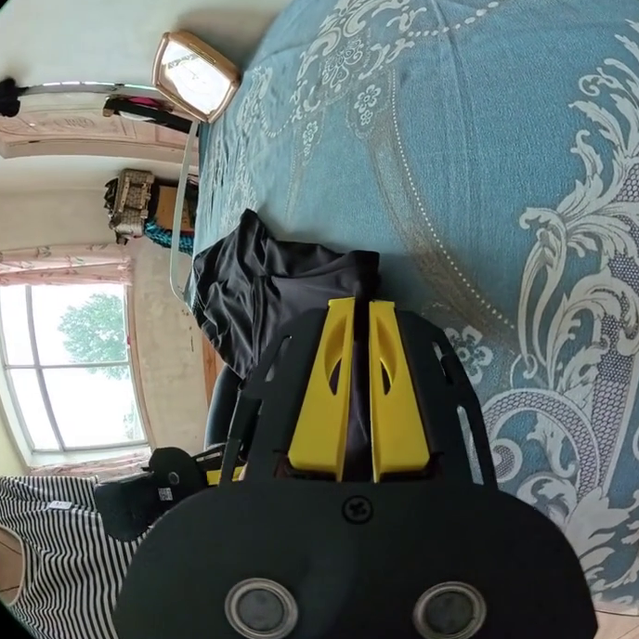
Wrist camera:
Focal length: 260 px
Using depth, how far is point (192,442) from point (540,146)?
Roughly 15.5 feet

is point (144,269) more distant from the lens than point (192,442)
Nope

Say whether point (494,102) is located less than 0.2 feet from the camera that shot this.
Nope

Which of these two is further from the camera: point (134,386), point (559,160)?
Point (134,386)

